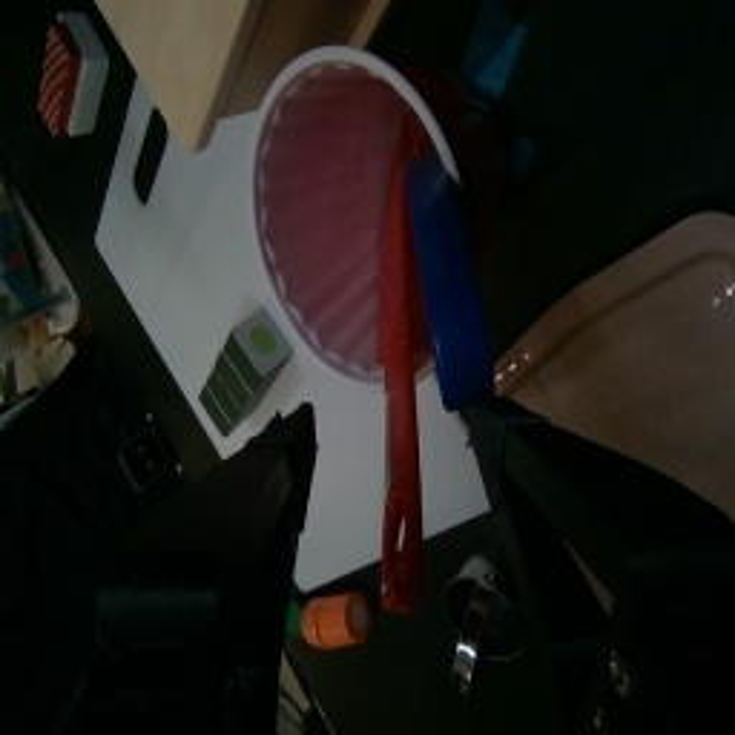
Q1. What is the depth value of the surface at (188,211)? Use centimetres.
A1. Estimated at 39.1cm.

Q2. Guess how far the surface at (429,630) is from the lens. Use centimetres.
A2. Approximately 40.1cm.

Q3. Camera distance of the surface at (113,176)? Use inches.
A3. It's about 17.1in away.

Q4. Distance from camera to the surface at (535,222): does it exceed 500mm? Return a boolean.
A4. false

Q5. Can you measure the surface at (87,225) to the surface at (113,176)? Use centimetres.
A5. Close to 8.2cm.

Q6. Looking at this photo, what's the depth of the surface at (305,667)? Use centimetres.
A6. The camera is 55.3cm from the surface at (305,667).

